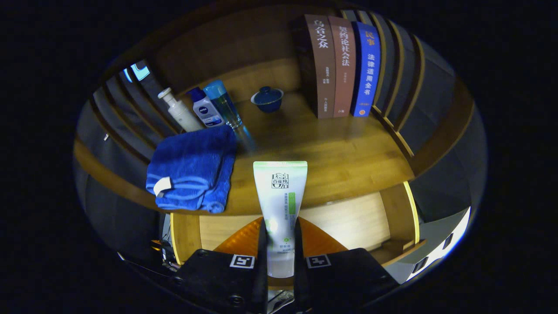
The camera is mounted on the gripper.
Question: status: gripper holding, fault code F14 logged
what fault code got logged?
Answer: F14

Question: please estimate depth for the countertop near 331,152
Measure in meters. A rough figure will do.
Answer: Around 0.24 metres.

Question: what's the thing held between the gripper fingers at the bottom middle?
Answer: a white and green squeeze tube

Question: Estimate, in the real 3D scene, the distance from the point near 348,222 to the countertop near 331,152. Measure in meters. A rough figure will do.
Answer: Around 0.18 metres.

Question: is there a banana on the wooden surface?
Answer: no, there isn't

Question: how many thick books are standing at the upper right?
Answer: there are three books standing there.

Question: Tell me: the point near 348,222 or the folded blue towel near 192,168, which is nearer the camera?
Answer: The folded blue towel.

